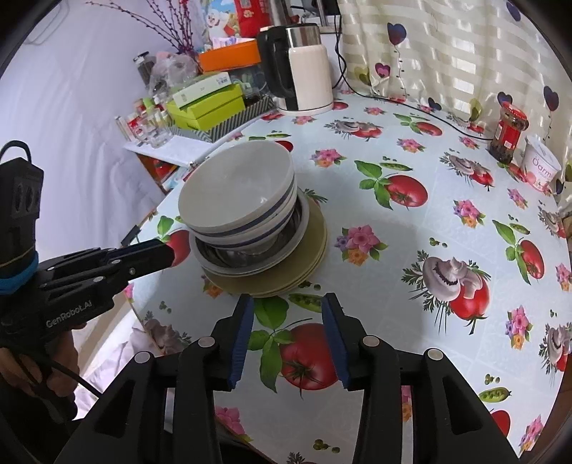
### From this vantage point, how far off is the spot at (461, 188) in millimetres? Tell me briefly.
Roughly 259 millimetres.

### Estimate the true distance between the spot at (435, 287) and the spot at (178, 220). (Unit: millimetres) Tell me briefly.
I get 380 millimetres.

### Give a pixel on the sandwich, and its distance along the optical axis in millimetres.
I don't see the sandwich anywhere in the frame.

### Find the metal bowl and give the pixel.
(246, 255)

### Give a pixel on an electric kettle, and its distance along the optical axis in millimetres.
(304, 67), 363 millimetres

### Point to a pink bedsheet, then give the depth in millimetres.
I can't answer that: there isn't a pink bedsheet in the photo.

